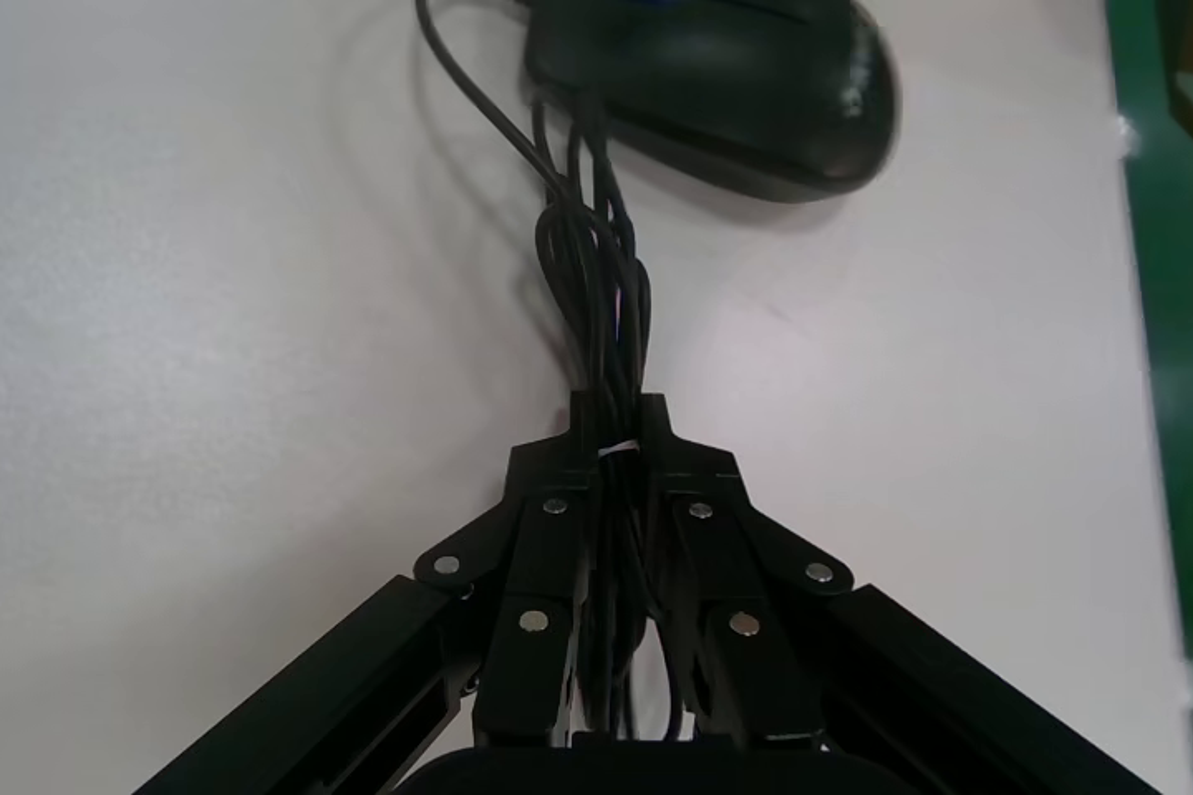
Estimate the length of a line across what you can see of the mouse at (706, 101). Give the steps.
Physical span ≈ 9.5 cm
Endpoints: (559, 101), (897, 101)
Apparent span = 897 − 559 = 338 px
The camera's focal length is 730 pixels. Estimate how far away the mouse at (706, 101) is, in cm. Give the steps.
Distance from the camera = focal length × physical span ÷ apparent span = 730 × 9.5 ÷ 338 = 20.5 cm
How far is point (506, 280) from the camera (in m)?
0.199
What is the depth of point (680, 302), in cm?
21.7
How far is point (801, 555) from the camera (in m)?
0.106
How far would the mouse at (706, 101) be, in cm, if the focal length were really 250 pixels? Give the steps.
Distance from the camera = focal length × physical span ÷ apparent span = 250 × 9.5 ÷ 338 = 7.0 cm
